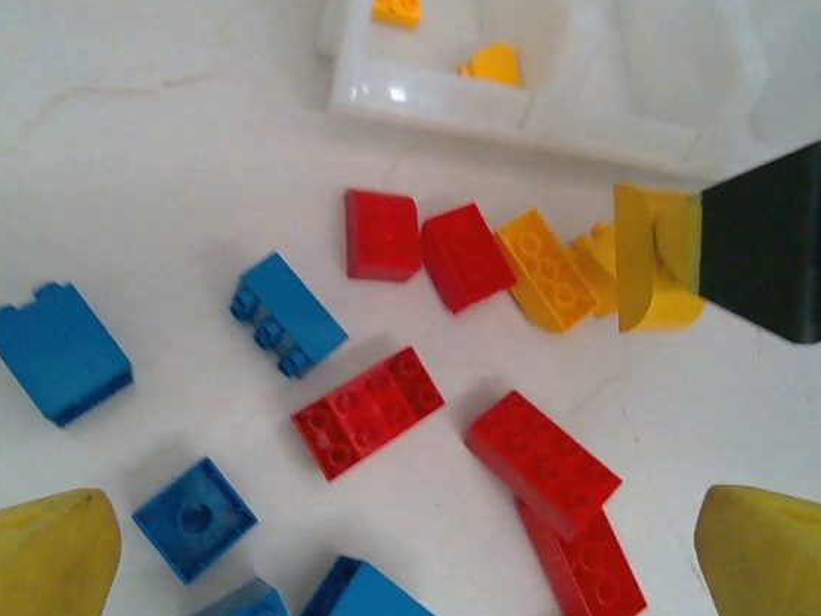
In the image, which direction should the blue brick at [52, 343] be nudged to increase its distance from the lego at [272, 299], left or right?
left

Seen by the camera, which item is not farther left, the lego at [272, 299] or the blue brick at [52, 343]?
the lego

